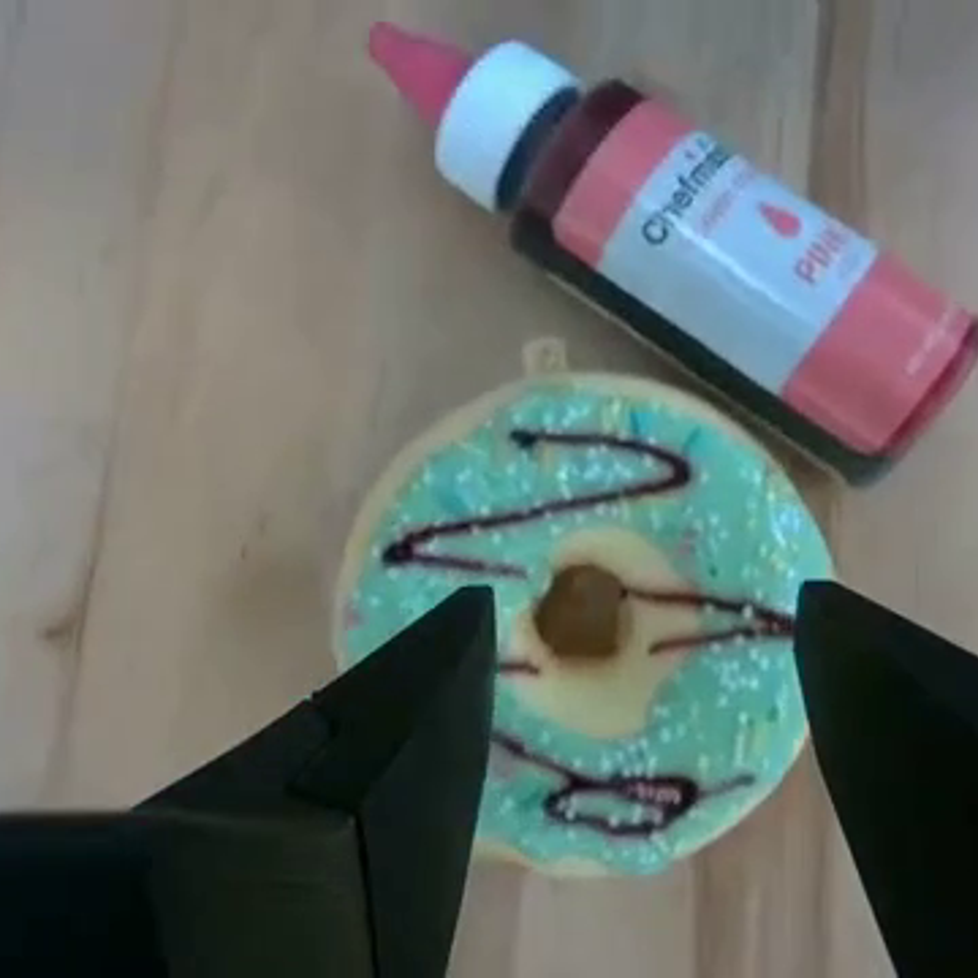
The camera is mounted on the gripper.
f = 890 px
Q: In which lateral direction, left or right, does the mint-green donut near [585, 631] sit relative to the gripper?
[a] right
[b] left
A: b
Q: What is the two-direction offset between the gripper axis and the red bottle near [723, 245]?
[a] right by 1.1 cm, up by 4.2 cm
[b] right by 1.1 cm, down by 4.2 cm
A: a
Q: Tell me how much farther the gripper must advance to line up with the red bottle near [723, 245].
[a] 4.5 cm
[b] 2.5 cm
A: a
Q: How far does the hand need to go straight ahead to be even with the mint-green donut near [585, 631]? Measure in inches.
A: 1.0 in
